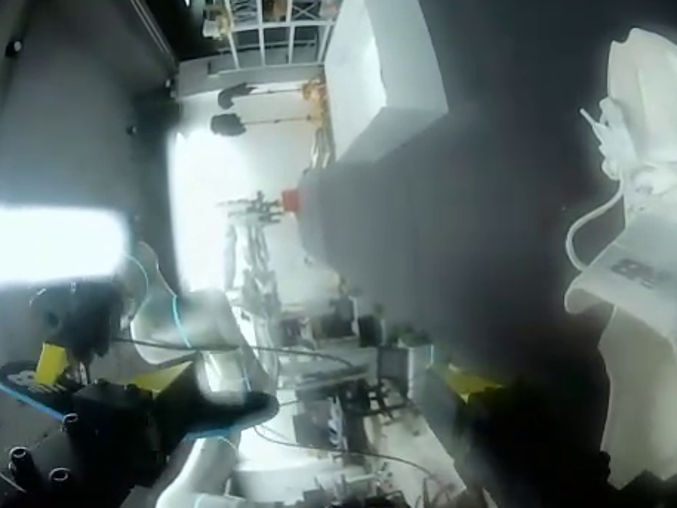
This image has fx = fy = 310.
The distance from the camera to the surface at <249, 502> is 42 cm.
Looking through the camera, the surface at <282, 258> is about 433 cm away.
The range from the camera to the surface at <363, 366> is 219 cm.
The real-world distance between the surface at <282, 258> and the surface at <363, 366> is approximately 247 cm.
